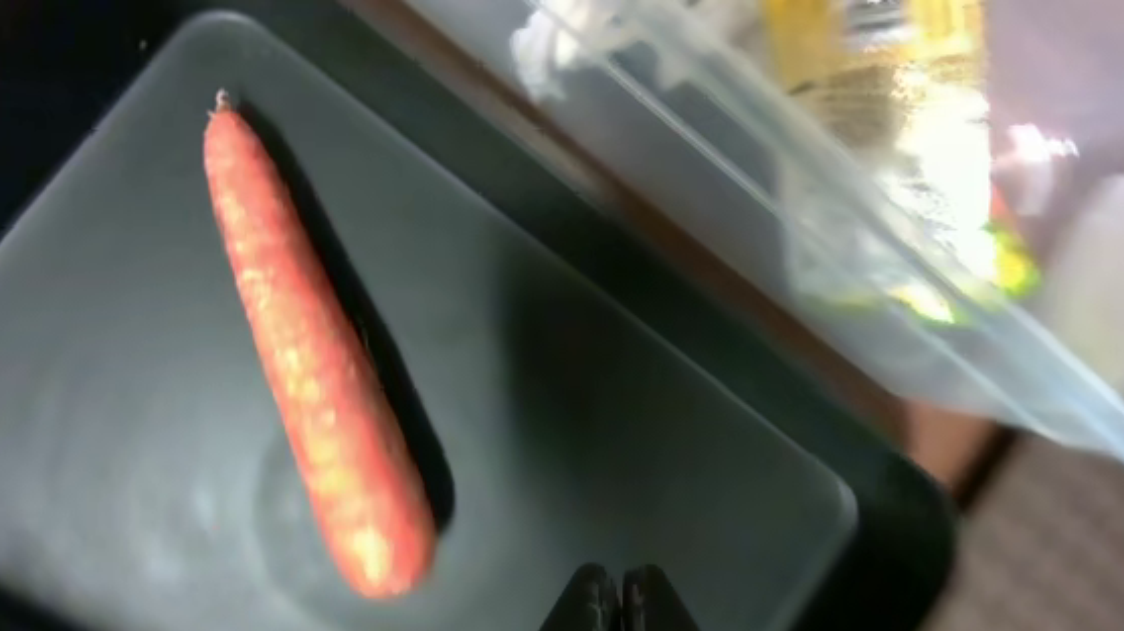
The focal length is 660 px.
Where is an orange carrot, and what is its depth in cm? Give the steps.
Pixel: (358, 472)
Edges: (225, 93), (402, 593)
Apparent span = sqrt((402 - 225)^2 + (593 - 93)^2) = 530 px
Actual span ≈ 13.8 cm
Depth = focal length * actual span / apparent span = 660 * 13.8 / 530 = 17.2 cm
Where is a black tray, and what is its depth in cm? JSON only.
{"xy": [623, 435], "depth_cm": 20.2}
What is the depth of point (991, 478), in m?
0.232
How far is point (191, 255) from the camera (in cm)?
17.4
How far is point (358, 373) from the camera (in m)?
0.164
